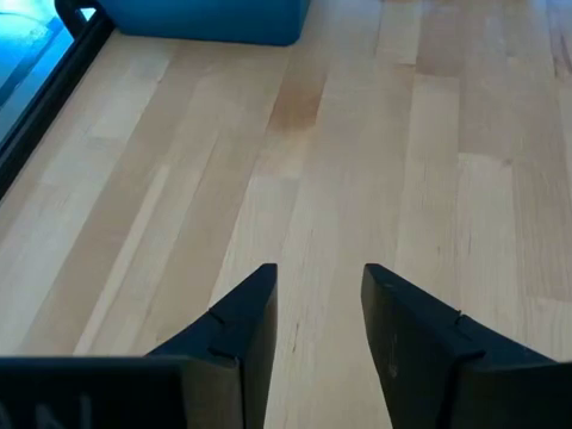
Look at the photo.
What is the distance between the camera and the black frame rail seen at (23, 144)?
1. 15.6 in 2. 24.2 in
1
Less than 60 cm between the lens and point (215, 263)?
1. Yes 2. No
1
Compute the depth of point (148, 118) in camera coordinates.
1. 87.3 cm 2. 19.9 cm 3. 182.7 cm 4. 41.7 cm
4
